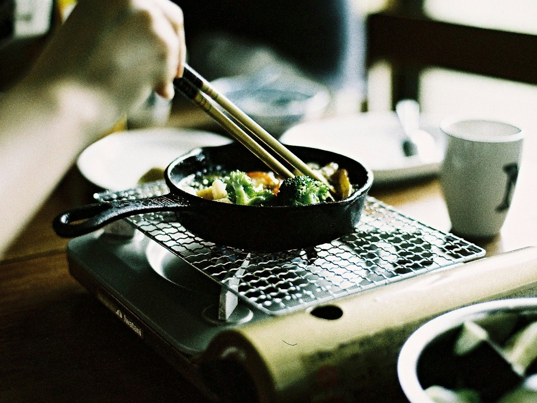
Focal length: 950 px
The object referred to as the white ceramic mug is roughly four inches long.
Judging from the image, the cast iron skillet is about nine inches long.
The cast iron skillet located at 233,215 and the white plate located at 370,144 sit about seventeen inches from each other.
